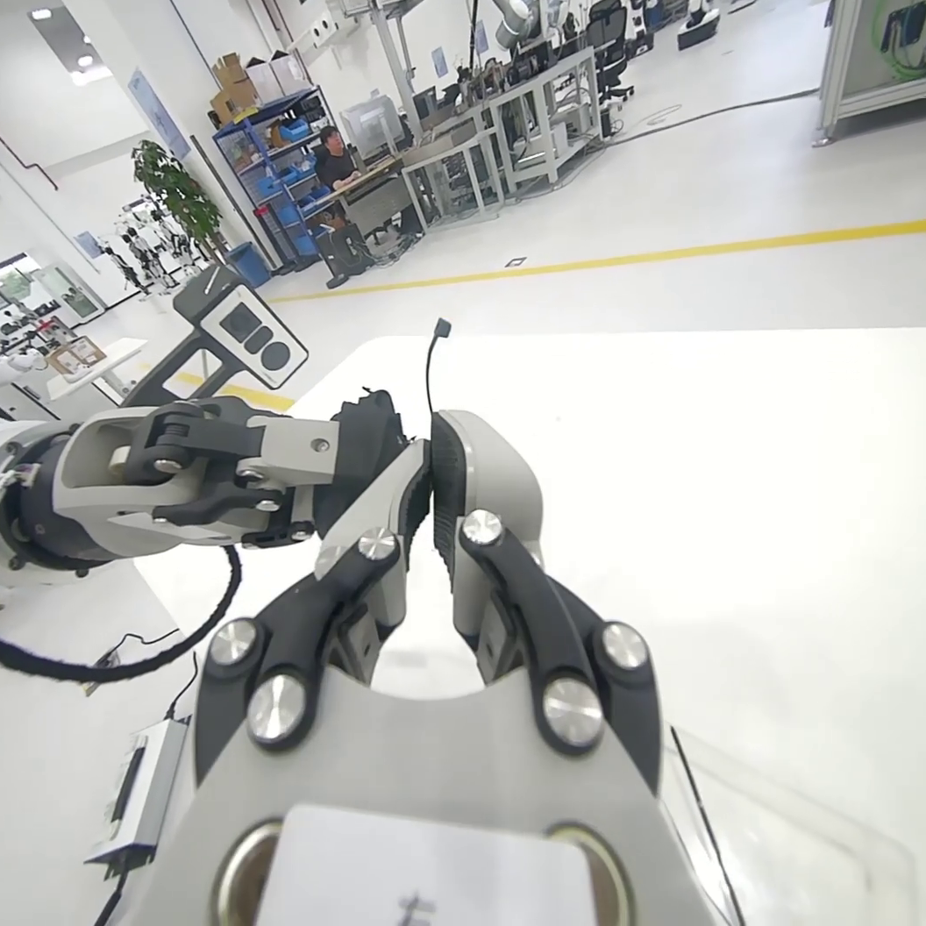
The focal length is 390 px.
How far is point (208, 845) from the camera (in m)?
0.046
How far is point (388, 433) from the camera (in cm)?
15.4
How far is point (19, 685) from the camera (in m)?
1.526
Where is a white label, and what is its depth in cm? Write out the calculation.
Location: (340, 866)
Opposite edges: (273, 865), (587, 865)
Apparent size = 587 - 273 = 314 px
Actual size: about 3.5 cm
Distance from the camera = focal length * actual size / apparent size = 390 * 3.5 / 314 = 4.3 cm
